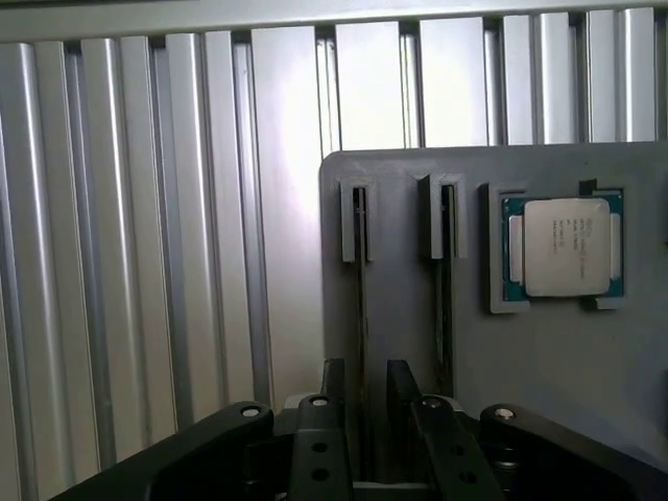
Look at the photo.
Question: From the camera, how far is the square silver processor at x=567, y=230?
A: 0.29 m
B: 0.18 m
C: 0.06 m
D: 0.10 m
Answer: B

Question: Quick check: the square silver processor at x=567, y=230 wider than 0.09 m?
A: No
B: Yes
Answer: A

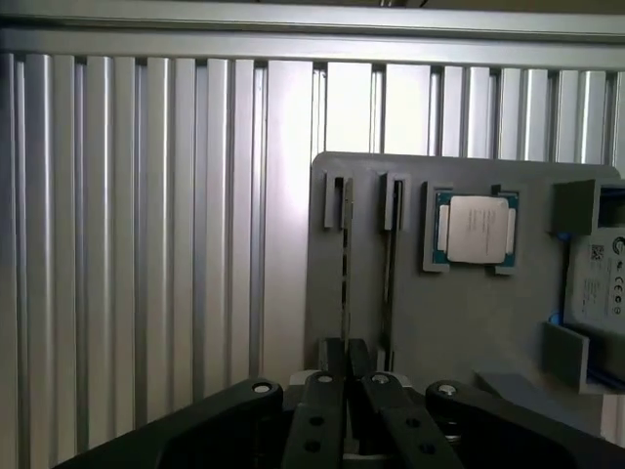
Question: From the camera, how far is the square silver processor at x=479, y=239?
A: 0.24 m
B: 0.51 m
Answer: A

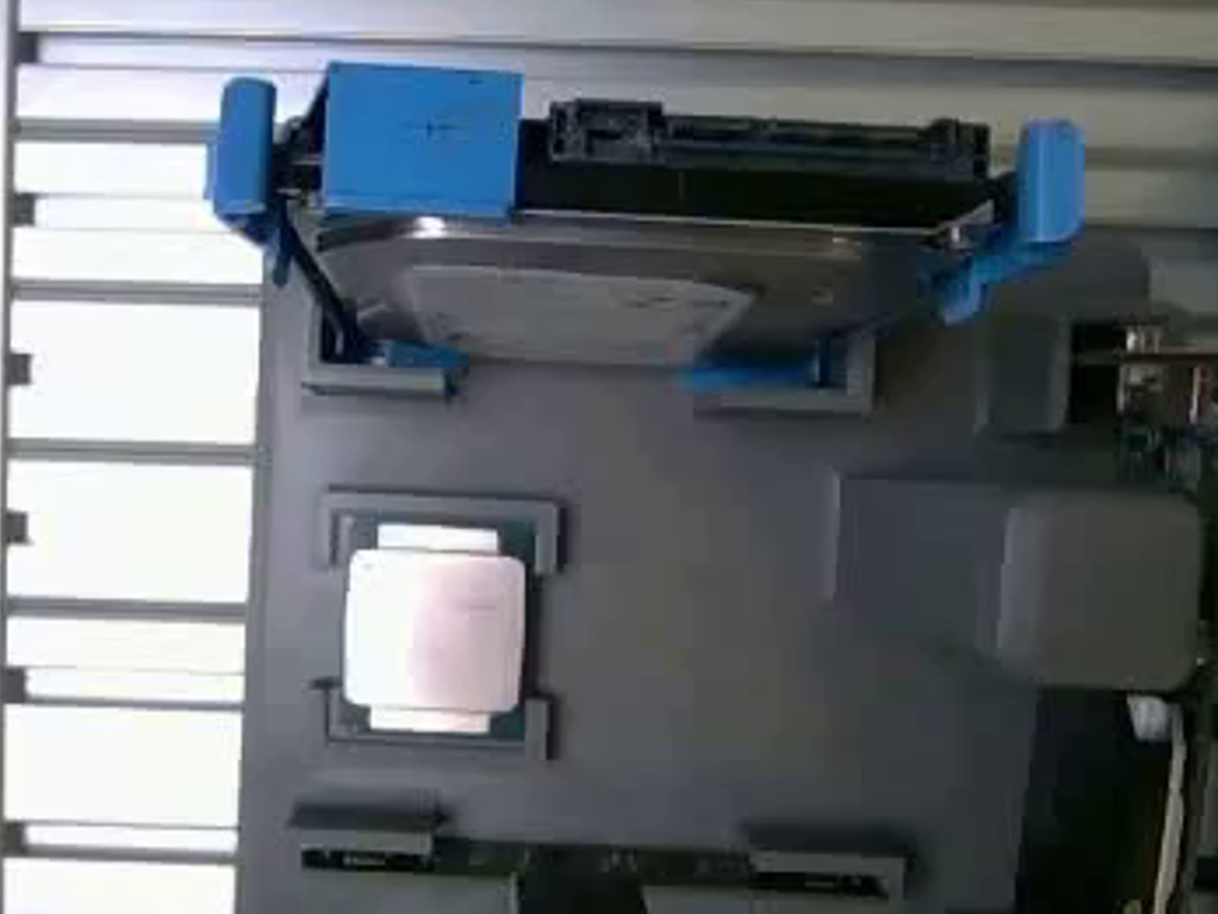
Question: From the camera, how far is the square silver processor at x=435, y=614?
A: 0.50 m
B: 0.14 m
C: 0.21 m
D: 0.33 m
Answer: D

